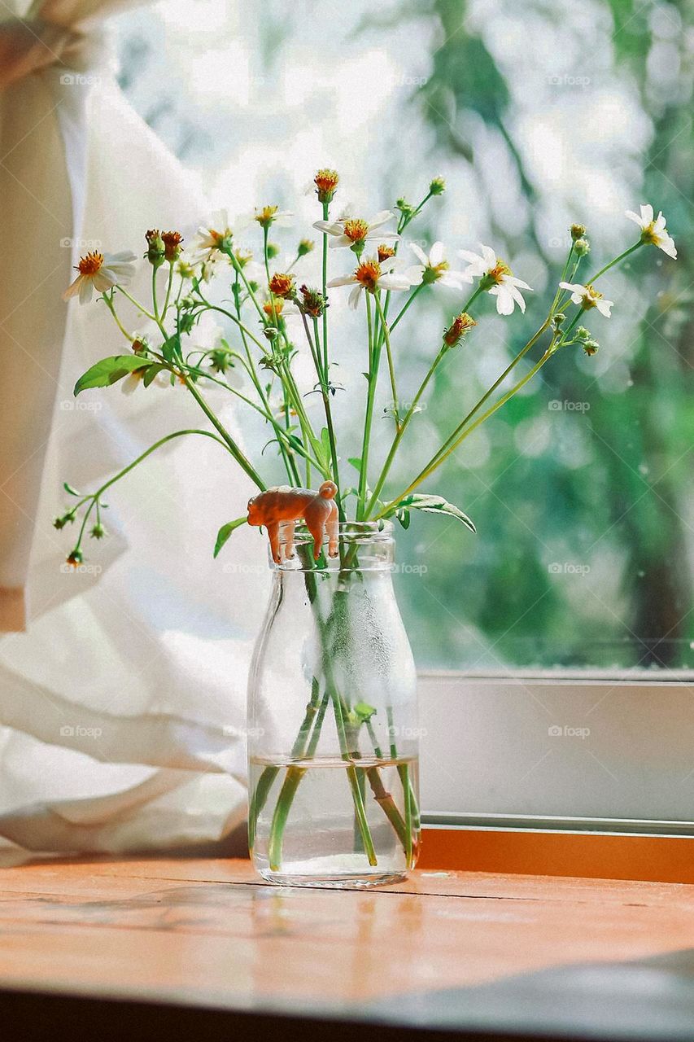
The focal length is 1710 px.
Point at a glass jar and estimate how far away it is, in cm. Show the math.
Position in the image: (333, 718)
Endpoints: (333, 884), (342, 524)
Size in the image = √((342 − 333)² + (884 − 524)²) = 360 px
True size ≈ 13.7 cm
Depth = focal length × true size / size in the image = 1710 × 13.7 / 360 = 65.1 cm
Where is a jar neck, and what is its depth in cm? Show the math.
Position in the image: (348, 548)
Endpoints: (270, 557), (394, 545)
Size in the image = √((394 − 270)² + (557 − 545)²) = 125 px
True size ≈ 4.8 cm
Depth = focal length × true size / size in the image = 1710 × 4.8 / 125 = 65.7 cm
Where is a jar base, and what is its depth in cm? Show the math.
Position in the image: (333, 879)
Endpoints: (259, 873), (404, 878)
Size in the image = √((404 − 259)² + (878 − 873)²) = 145 px
True size ≈ 5.5 cm
Depth = focal length × true size / size in the image = 1710 × 5.5 / 145 = 64.9 cm
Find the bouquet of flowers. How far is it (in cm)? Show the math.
Position in the image: (284, 393)
Endpoints: (252, 830), (440, 179)
Size in the image = √((440 − 252)² + (830 − 179)²) = 678 px
True size ≈ 26.7 cm
Depth = focal length × true size / size in the image = 1710 × 26.7 / 678 = 67.3 cm
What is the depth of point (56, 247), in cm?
73.9
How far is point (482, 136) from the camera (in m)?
0.78
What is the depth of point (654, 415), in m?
0.75
